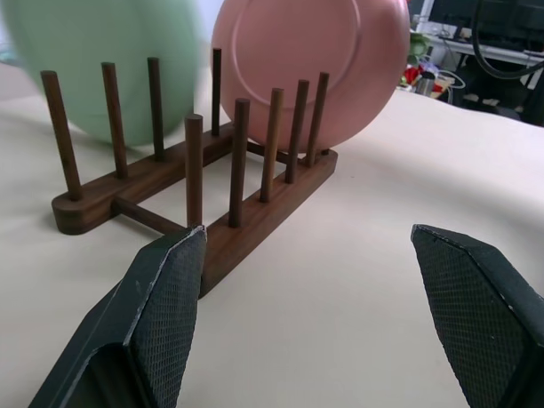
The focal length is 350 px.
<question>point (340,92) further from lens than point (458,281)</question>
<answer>yes</answer>
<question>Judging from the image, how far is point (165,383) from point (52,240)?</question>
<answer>190mm</answer>
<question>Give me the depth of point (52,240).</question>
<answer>219mm</answer>
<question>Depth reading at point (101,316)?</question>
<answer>62mm</answer>
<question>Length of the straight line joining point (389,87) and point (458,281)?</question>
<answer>245mm</answer>
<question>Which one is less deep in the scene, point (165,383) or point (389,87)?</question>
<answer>point (165,383)</answer>
